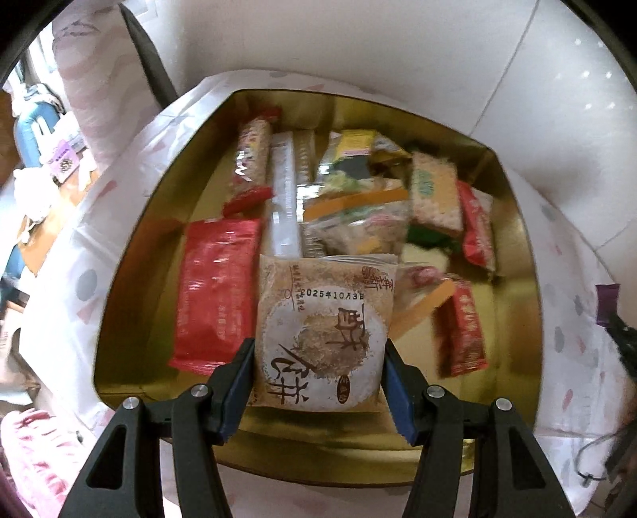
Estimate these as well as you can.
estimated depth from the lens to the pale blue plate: Not in frame.
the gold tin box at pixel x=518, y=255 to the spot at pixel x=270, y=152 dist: 216 millimeters.
